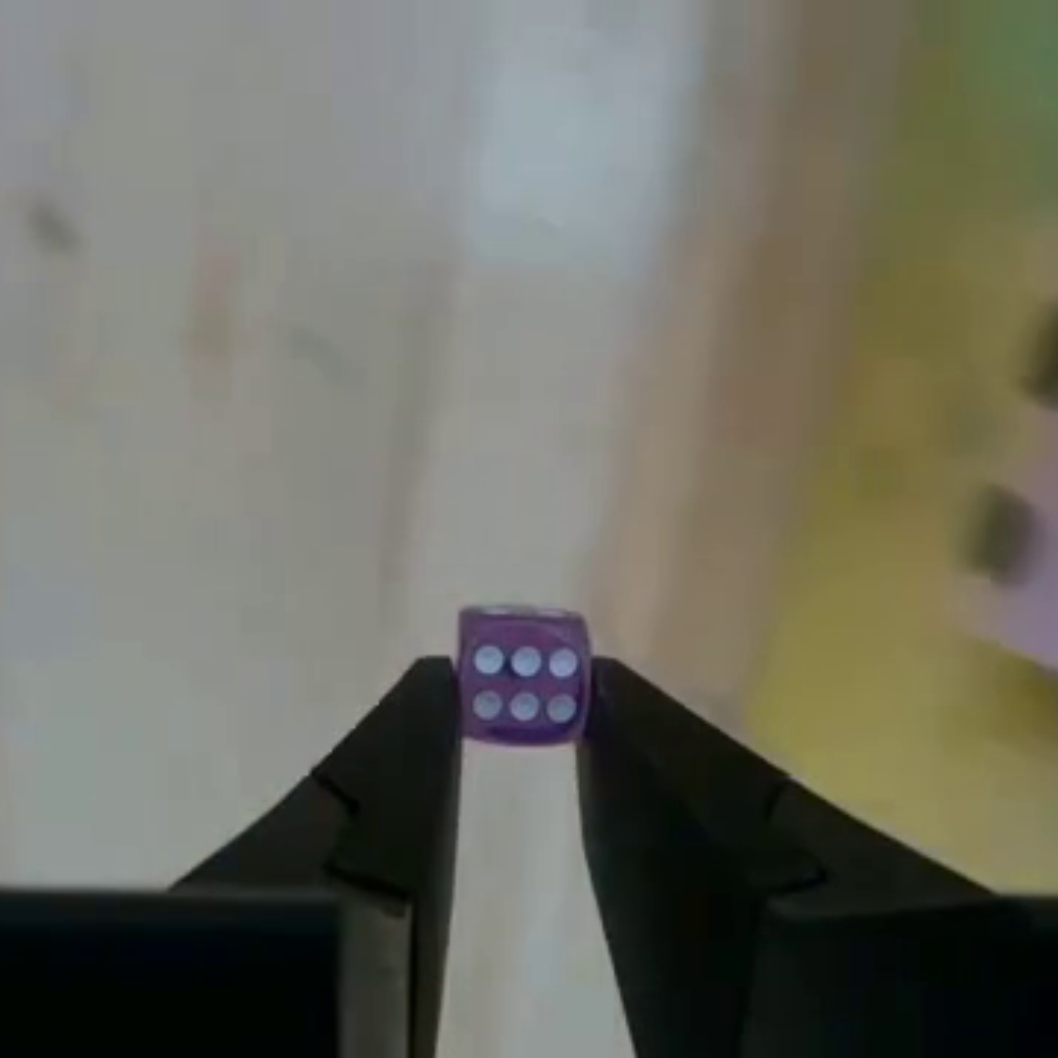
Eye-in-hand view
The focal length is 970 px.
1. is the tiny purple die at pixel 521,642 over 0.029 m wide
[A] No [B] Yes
A
